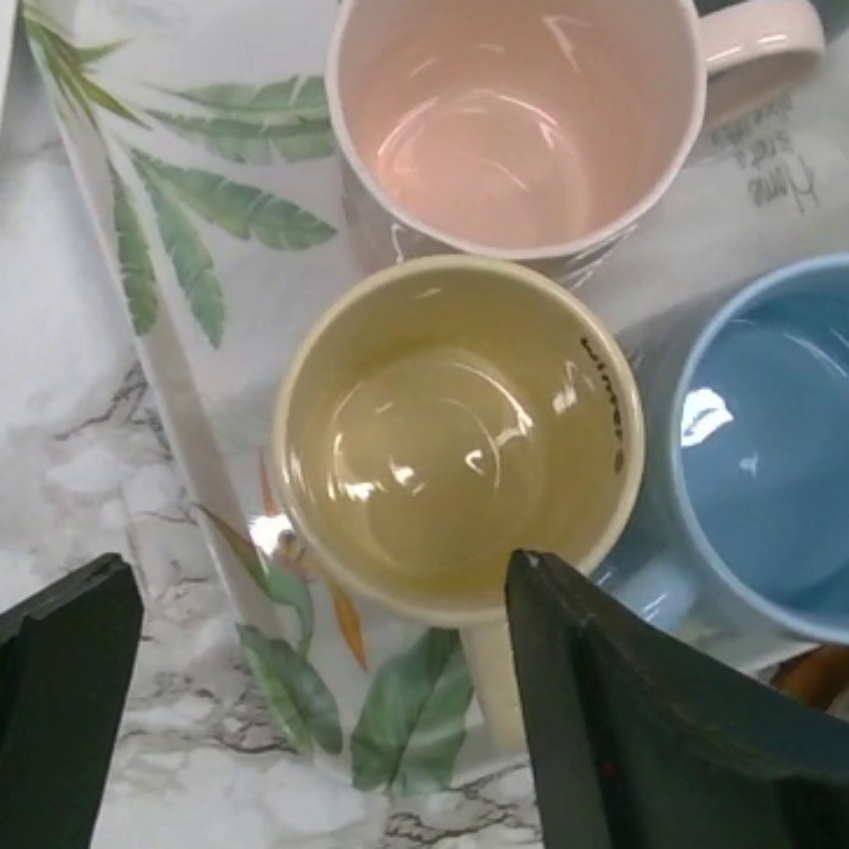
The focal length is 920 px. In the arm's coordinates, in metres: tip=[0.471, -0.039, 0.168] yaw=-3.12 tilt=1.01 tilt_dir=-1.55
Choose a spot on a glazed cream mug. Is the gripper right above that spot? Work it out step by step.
Glazed cream mug: pixel (458, 409)
Going straight down, the gripper lands at: (330, 575)
Gap right in the picture ~ 0.037 m
Gap up in the picture ~ 0.050 m
Picture right, in the arm's axes = (cos(yaw), sin(yaw)) = (cos(-3.12), sin(-3.12)) = (-1.000, -0.022)
Picture up, in the arm's axes = (-sin(yaw), cos(yaw)) = (0.022, -1.000)
Move = gap right * picture right + gap up * picture up = 0.037 * (-1.000, -0.022) + 0.050 * (0.022, -1.000) = (-0.036, -0.051) m
Goal = tip + move = (0.471, -0.039) + (-0.036, -0.051) = (0.435, -0.090) m
Distance to move = sqrt((-0.036)**2 + (-0.051)**2) = 0.062 m
Lined up (within 0.02 m)? 0.062 >= 0.02, so no
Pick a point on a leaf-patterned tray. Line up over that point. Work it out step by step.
Leaf-patterned tray: pixel (178, 1)
Going straight down, the gripper lands at: (330, 575)
Gap right in the picture ~ -0.053 m
Gap up in the picture ~ 0.192 m
Picture right, in the arm's axes = (cos(yaw), sin(yaw)) = (cos(-3.12), sin(-3.12)) = (-1.000, -0.022)
Picture up, in the arm's axes = (-sin(yaw), cos(yaw)) = (0.022, -1.000)
Move = gap right * picture right + gap up * picture up = -0.053 * (-1.000, -0.022) + 0.192 * (0.022, -1.000) = (0.057, -0.191) m
Goal = tip + move = (0.471, -0.039) + (0.057, -0.191) = (0.528, -0.230) m
Distance to move = sqrt(0.057**2 + (-0.191)**2) = 0.199 m
Lined up before moving (within 0.02 m)? 0.199 >= 0.02, so no
